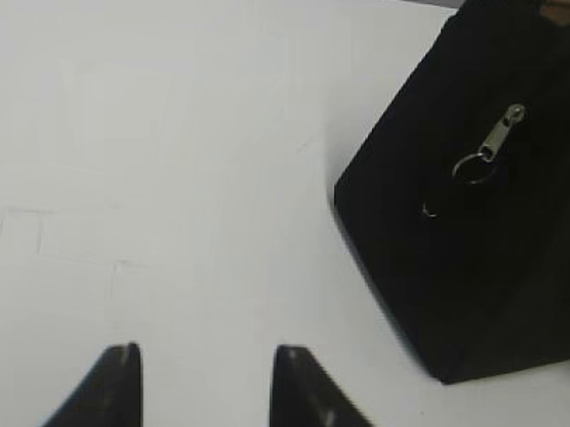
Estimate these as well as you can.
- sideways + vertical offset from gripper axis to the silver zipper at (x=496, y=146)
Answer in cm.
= 15.1 to the right, 2.2 down
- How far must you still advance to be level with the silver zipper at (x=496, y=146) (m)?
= 0.249
